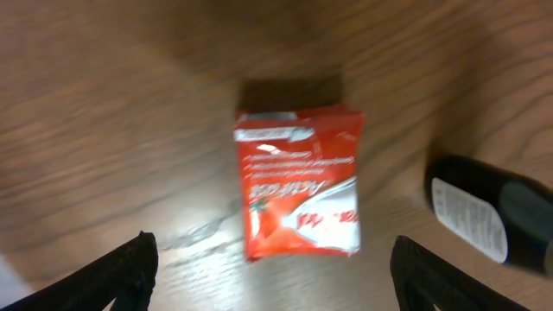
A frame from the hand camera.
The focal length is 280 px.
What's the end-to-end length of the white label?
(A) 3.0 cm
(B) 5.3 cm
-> B
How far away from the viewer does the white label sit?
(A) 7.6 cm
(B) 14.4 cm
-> B
